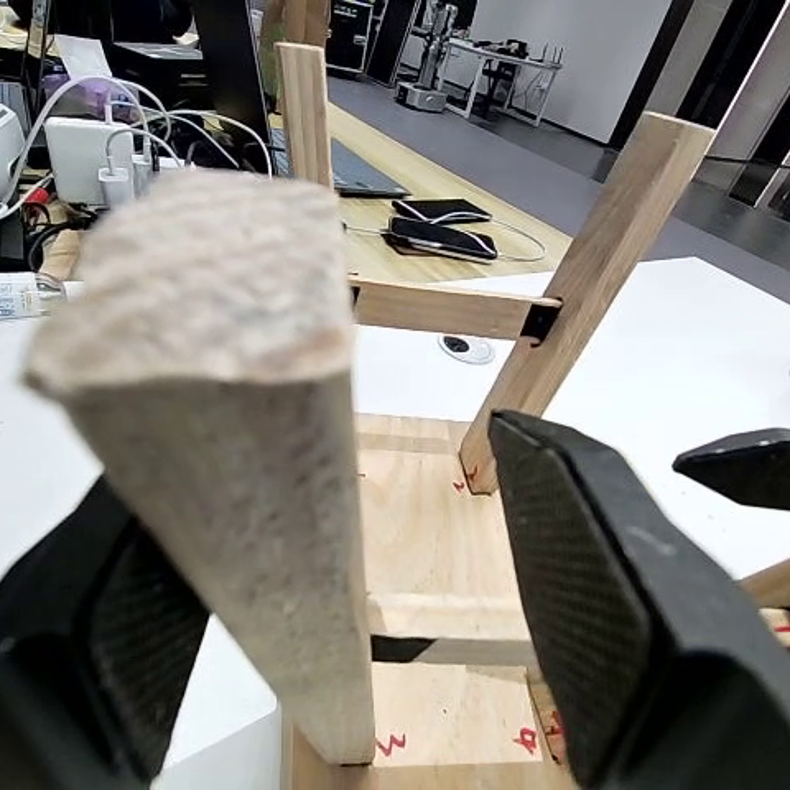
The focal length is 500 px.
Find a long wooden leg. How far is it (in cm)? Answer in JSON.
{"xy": [664, 152], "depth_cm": 20.5}
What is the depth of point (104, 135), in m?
0.474
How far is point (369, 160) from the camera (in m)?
1.013
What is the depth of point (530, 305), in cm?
25.3
